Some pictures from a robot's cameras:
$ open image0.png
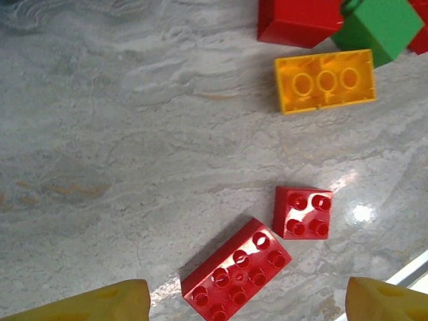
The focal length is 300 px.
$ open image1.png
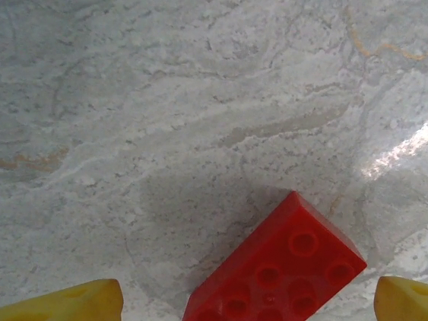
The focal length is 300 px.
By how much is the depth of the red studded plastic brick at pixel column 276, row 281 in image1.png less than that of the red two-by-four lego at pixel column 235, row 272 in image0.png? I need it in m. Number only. 0.078
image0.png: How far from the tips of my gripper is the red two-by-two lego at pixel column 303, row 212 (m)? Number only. 0.101
